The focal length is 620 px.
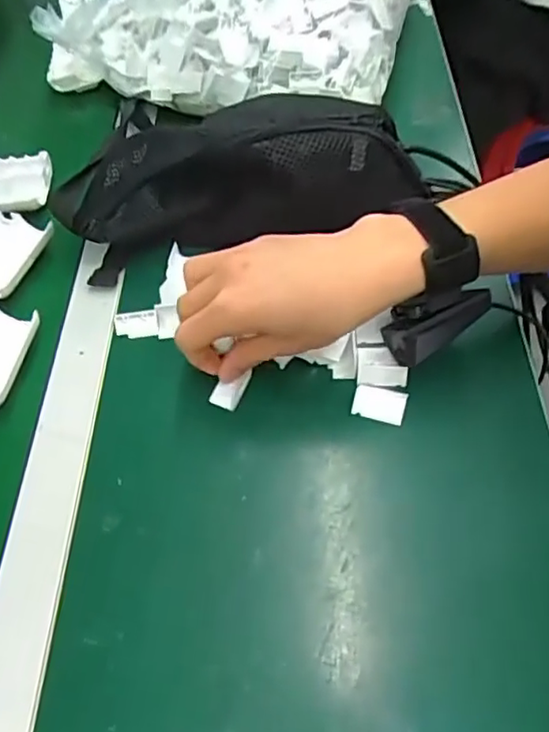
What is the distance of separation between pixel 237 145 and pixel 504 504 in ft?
0.990

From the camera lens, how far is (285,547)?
0.368 m

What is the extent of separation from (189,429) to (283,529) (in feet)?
0.311

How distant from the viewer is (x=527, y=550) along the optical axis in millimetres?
390

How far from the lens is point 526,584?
14.89 inches

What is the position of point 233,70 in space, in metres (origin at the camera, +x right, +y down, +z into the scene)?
(-0.038, -0.266, 0.558)

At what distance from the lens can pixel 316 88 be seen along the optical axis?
0.540m

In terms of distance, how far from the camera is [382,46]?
58.1 centimetres

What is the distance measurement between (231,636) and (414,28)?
599 millimetres

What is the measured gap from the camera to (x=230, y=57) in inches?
22.20

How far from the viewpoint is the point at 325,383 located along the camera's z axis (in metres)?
0.429

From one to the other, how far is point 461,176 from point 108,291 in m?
0.296

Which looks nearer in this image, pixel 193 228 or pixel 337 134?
pixel 337 134

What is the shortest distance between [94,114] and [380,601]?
0.608 meters

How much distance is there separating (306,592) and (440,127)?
1.491ft

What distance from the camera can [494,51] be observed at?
917 millimetres

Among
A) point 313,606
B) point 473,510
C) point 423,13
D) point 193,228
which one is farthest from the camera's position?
point 423,13

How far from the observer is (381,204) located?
0.485 meters

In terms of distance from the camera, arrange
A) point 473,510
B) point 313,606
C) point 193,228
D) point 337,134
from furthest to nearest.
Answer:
point 193,228, point 337,134, point 473,510, point 313,606

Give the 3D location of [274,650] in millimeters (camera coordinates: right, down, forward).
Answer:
(0, 155, 337)

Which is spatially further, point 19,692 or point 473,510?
point 473,510

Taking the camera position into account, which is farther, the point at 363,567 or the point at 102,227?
the point at 102,227

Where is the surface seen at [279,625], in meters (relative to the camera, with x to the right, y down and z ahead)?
(0.002, 0.144, 0.344)
